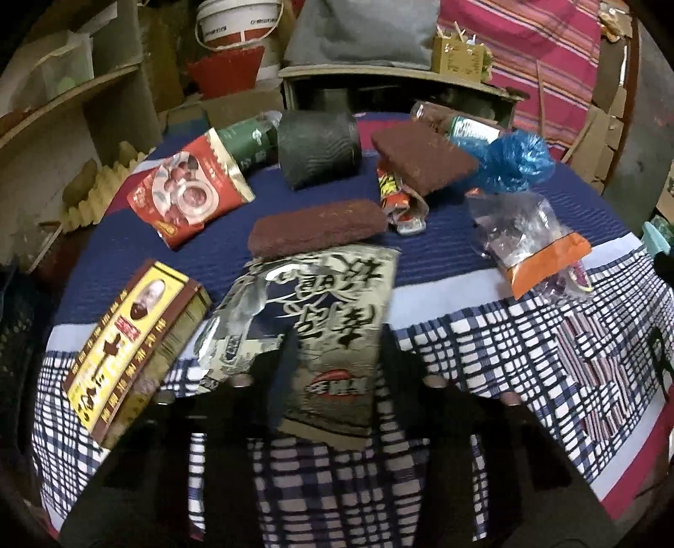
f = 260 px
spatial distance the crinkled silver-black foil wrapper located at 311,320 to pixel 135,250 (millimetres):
187
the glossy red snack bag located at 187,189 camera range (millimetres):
189
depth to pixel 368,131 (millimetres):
310
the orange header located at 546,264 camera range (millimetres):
123
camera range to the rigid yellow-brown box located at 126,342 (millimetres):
109
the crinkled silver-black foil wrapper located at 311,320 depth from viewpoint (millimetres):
132
